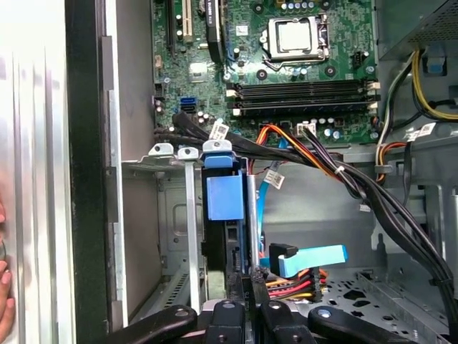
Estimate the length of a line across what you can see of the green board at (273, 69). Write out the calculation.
Actual size ~ 24.2 cm
Opposite edges: (154, 69), (374, 69)
Apparent size = 374 - 154 = 220 px
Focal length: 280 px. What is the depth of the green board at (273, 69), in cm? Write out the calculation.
Depth = focal length * actual size / apparent size = 280 * 24.2 / 220 = 30.8 cm
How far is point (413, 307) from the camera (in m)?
0.230
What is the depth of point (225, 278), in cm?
17.4
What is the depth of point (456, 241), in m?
0.162
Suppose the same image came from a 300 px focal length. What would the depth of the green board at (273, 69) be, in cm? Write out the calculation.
Depth = focal length * actual size / apparent size = 300 * 24.2 / 220 = 33.0 cm
